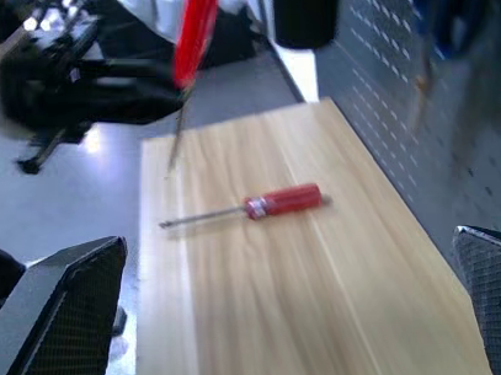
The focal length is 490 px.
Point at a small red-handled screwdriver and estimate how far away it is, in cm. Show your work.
Location: (305, 197)
Opposite edges: (163, 227), (321, 193)
Apparent size = √((321 − 163)² + (227 − 193)²) = 162 px
Physical size ≈ 17.7 cm
Distance from the camera = focal length × physical size / apparent size = 490 × 17.7 / 162 = 53.5 cm
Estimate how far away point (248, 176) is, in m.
0.592
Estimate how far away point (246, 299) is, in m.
0.440
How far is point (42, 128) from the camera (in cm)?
31.2
